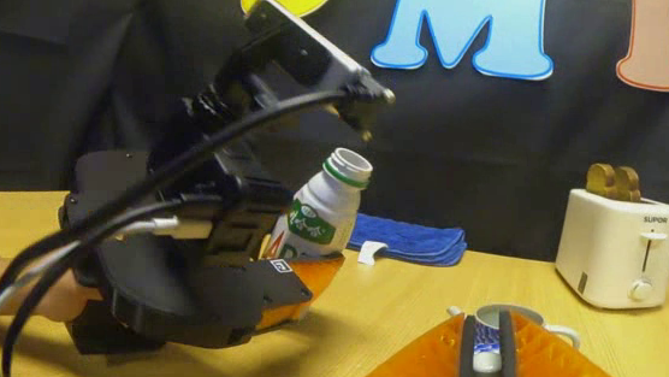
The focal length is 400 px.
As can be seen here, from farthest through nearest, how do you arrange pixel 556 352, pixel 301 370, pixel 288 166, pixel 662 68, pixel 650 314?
pixel 288 166 → pixel 662 68 → pixel 650 314 → pixel 301 370 → pixel 556 352

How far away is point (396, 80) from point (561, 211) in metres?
0.436

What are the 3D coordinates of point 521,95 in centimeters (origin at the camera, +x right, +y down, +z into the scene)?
(33.7, -19.4, 62.2)

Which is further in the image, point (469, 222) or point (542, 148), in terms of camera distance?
point (469, 222)

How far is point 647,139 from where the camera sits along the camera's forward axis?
52.6 centimetres

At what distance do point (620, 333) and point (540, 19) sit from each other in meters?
0.636

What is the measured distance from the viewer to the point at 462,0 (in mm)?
652

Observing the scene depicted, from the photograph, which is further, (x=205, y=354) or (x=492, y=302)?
(x=492, y=302)

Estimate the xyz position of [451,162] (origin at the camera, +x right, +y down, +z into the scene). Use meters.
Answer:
(0.223, -0.057, 0.704)

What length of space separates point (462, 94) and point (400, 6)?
10.22 inches

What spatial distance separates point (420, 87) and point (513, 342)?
2.213ft

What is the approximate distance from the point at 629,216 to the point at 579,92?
33.7 cm

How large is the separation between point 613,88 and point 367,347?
25.38 inches

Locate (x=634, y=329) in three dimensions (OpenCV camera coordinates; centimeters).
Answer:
(32.8, 20.7, 32.2)

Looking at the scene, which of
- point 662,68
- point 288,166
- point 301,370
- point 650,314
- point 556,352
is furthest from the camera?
point 288,166

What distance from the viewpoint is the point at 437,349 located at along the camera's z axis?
111mm

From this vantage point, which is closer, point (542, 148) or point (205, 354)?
point (205, 354)

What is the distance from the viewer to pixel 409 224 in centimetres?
76.0

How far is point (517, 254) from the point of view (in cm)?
67.3

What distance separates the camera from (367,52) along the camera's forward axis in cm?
74.8

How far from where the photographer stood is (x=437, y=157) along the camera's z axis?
2.348 ft

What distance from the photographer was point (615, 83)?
0.539 m

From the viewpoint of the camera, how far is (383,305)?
0.449 m
